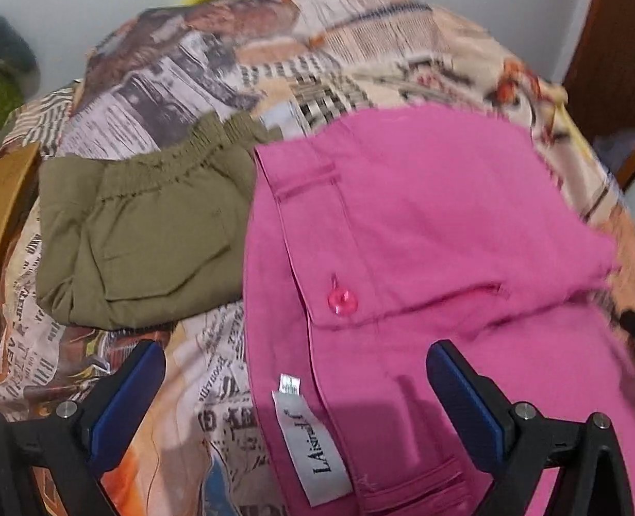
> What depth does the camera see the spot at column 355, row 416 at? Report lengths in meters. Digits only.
0.130
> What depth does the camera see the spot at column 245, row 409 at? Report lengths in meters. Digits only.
0.168
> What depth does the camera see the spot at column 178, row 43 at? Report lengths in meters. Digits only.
0.384
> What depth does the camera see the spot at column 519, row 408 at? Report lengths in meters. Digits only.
0.069
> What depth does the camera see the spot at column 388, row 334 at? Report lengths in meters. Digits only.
0.174
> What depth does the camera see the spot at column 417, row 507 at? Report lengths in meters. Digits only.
0.095
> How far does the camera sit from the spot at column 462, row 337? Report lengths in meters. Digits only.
0.176
